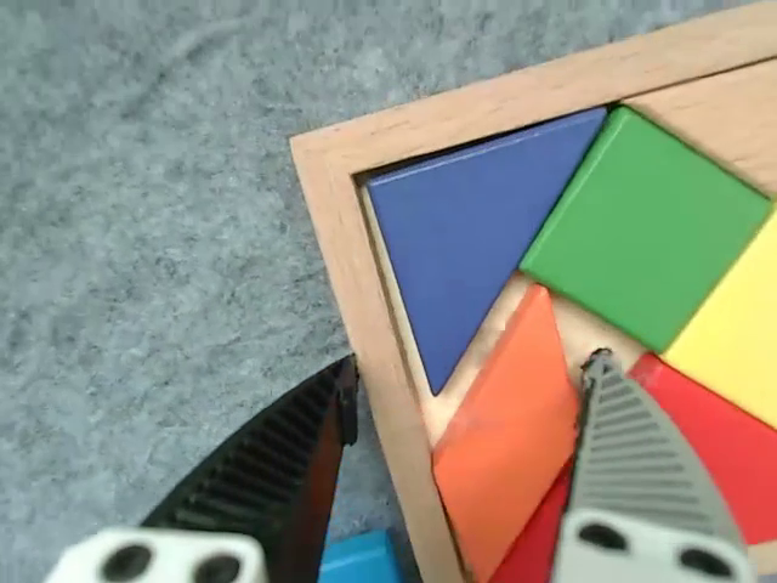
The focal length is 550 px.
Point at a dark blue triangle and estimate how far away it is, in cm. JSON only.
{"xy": [468, 243], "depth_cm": 10.9}
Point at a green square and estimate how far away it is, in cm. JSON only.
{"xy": [644, 237], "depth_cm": 10.6}
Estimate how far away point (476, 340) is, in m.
0.12
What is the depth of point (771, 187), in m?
0.11
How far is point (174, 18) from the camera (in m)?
0.11
